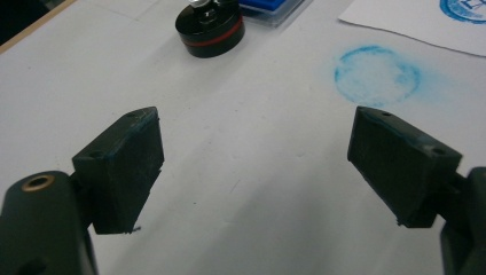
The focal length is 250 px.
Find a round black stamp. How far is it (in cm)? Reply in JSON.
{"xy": [209, 30], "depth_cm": 18.0}
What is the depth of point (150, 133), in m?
0.09
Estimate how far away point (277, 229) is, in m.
0.12
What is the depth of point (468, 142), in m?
0.12
